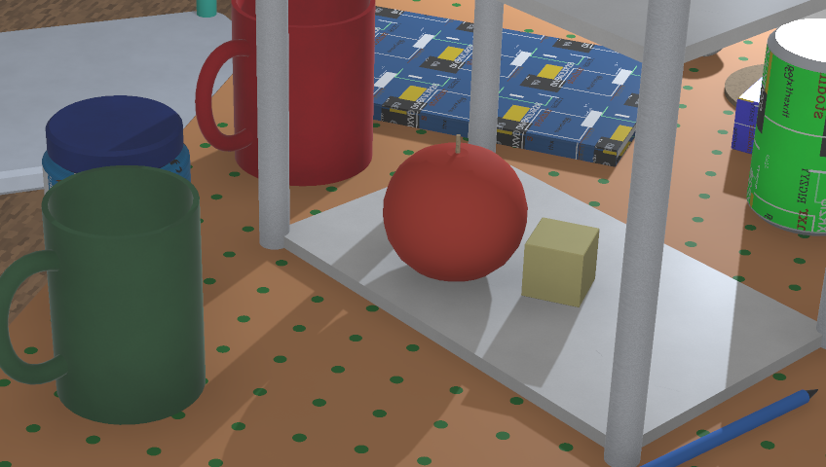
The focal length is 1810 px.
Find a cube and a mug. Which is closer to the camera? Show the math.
Cube: at (560, 262), depth ≈ 95.9 cm
Mug: at (118, 295), depth ≈ 84.1 cm
Compare the depths: 84.1 < 95.9
Closer to the camera: mug
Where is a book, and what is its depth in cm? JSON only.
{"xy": [535, 89], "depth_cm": 120.2}
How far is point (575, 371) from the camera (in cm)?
91.5
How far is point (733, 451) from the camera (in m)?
0.871
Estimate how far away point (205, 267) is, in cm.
101.0
